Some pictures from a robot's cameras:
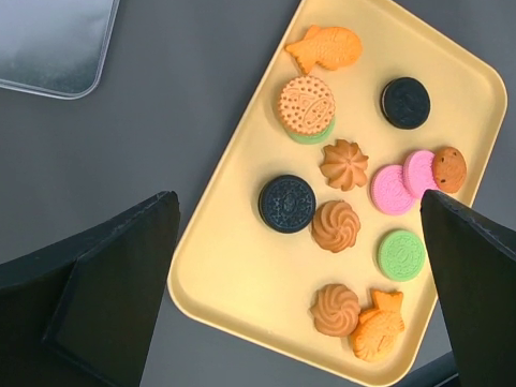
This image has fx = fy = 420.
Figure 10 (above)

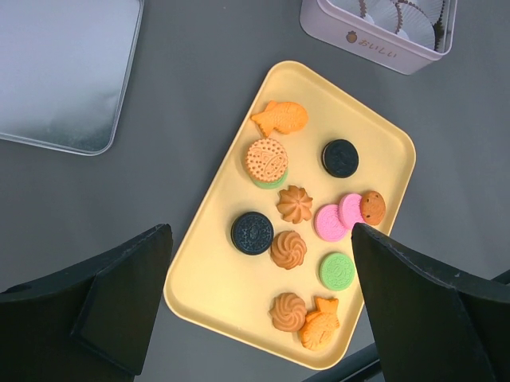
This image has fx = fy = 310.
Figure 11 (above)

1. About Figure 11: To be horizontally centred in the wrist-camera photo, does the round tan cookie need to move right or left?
left
